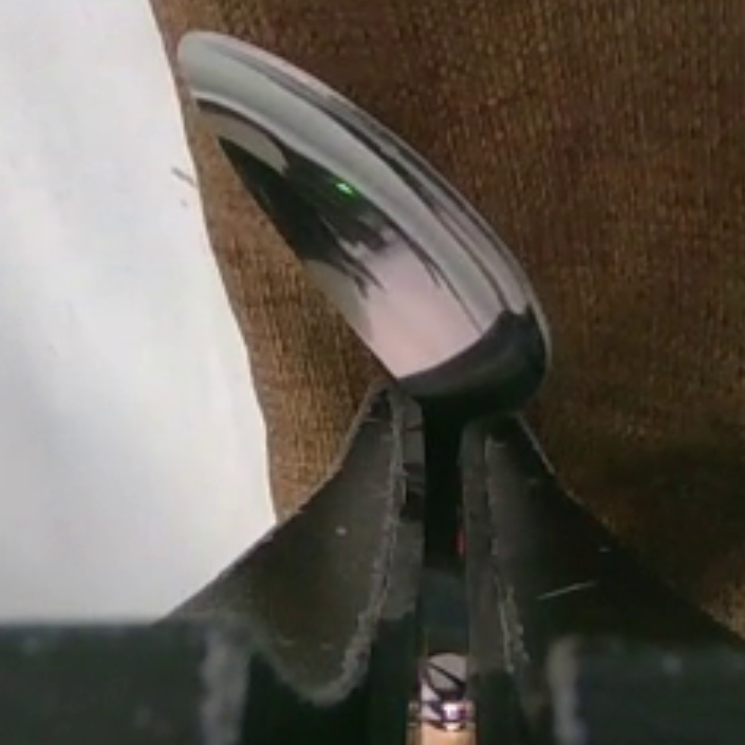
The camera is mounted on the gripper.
### the depth at the spoon? Report lengths in cm. A rough figure will do.
13 centimetres

### What is the length of the spoon at its widest or tallest, whichever is longer? Report lengths in cm. A rough figure will do.
5 centimetres

